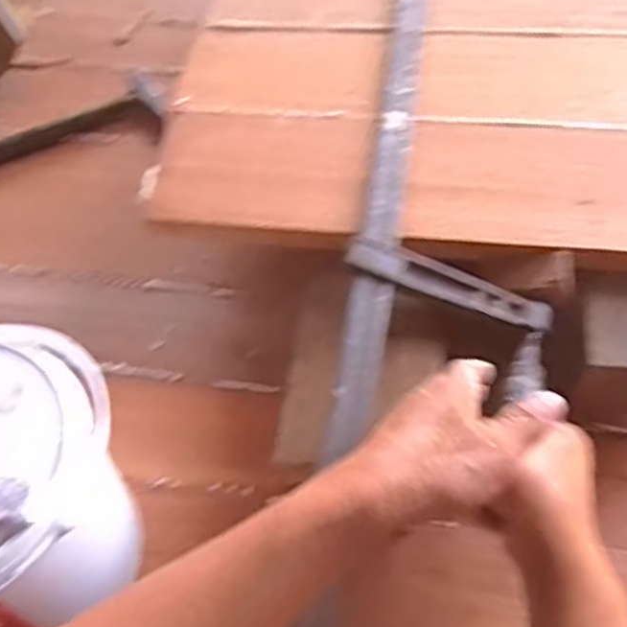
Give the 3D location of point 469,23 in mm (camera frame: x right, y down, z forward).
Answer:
(159, -297, 764)

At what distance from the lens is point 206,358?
0.70 meters

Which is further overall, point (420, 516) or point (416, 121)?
point (416, 121)

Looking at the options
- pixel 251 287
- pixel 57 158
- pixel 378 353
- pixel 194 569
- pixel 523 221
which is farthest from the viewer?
pixel 57 158

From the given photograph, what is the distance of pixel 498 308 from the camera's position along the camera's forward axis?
592mm

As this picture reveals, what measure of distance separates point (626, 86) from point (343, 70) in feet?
0.88

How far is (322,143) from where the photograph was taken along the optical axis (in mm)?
687

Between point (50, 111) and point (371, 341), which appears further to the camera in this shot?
point (50, 111)

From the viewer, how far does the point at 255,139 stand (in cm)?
68.7

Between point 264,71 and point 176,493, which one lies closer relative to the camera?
point 176,493

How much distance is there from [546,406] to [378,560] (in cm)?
21.1

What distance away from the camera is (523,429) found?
43.7 cm

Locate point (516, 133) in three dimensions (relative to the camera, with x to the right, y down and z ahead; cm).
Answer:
(18.2, -16.3, 67.5)

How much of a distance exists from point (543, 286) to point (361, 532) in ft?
0.97

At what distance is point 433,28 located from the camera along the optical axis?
753mm

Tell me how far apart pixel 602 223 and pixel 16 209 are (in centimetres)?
64.5

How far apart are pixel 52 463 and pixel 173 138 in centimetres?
36.0

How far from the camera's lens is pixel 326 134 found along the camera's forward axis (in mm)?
692

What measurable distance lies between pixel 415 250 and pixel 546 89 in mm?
242

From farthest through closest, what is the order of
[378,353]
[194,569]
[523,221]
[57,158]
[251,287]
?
1. [57,158]
2. [251,287]
3. [523,221]
4. [378,353]
5. [194,569]

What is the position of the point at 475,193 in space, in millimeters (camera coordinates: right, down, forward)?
(137, -103, 636)

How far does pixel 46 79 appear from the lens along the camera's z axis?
940 millimetres

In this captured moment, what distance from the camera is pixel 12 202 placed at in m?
0.86
